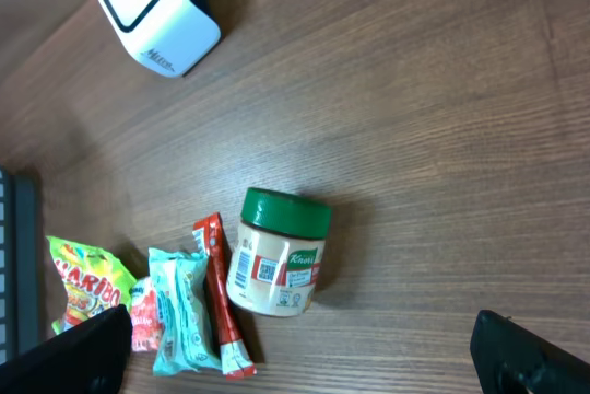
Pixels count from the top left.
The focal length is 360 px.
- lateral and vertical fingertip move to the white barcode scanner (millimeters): left: 131 and up: 75
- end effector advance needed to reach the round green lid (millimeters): 141
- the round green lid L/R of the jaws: left
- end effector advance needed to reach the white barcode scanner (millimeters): 302
